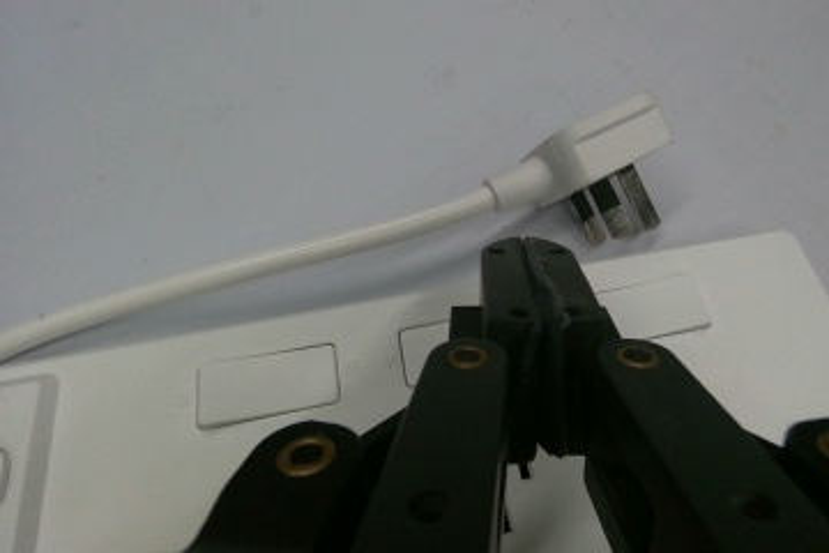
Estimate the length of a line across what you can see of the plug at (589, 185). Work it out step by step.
Real size ≈ 3.2 cm
Opposite edges: (564, 130), (611, 233)
Apparent size = √((611 - 564)² + (233 - 130)²) = 113 px
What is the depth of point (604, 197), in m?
0.14
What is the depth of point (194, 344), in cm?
11.1
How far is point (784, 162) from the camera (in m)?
0.17
